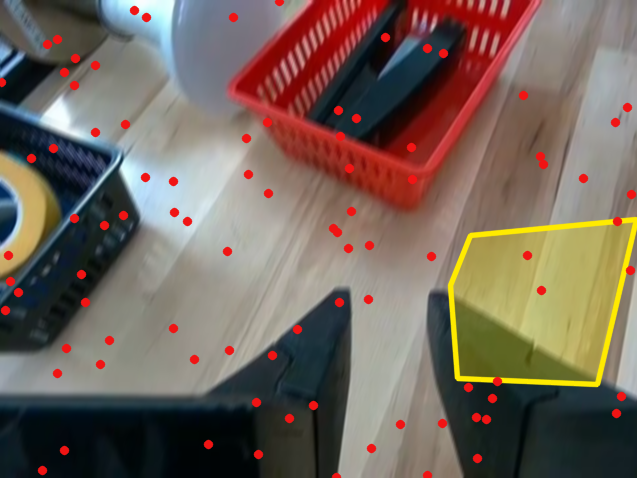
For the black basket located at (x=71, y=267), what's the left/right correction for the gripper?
148 mm left.
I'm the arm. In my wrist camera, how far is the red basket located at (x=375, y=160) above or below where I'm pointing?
23 mm up.
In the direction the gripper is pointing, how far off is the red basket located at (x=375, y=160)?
108 mm.
